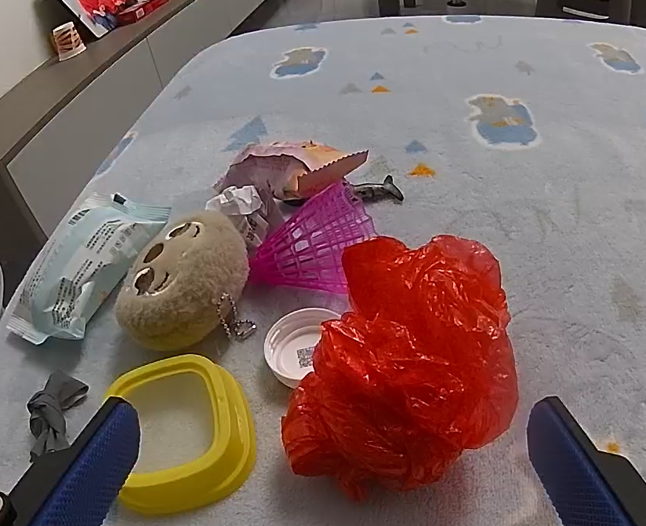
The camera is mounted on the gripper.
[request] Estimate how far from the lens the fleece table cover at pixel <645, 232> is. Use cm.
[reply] 24.3 centimetres.
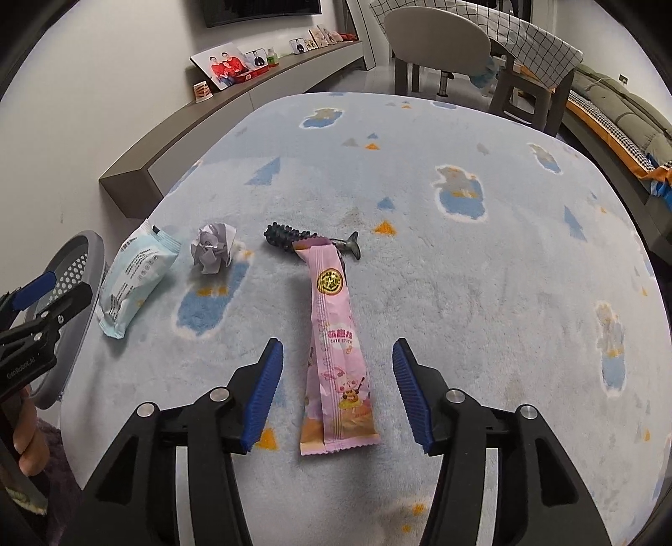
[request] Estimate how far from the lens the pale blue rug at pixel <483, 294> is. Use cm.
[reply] 16.2 centimetres.
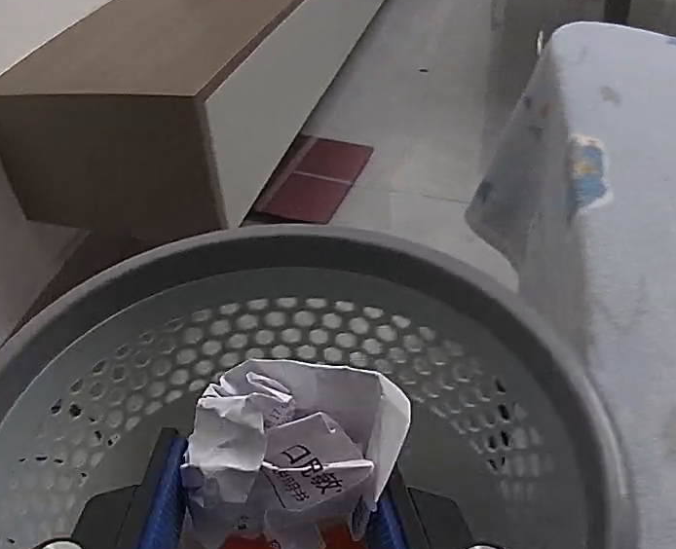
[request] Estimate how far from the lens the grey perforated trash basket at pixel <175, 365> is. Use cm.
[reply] 30.2 centimetres.
